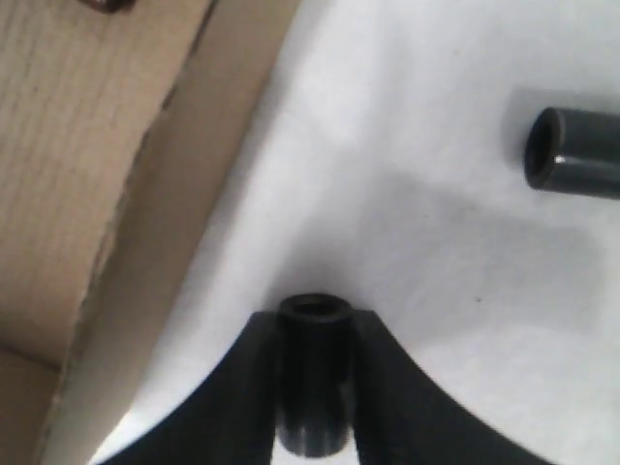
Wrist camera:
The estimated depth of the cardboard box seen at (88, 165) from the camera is 0.124 m.
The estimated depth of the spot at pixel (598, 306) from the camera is 0.120 m.
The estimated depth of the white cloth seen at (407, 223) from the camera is 0.121 m.
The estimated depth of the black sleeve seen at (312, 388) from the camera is 0.104 m.
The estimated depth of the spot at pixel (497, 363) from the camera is 0.126 m.
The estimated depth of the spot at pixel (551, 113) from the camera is 0.106 m.
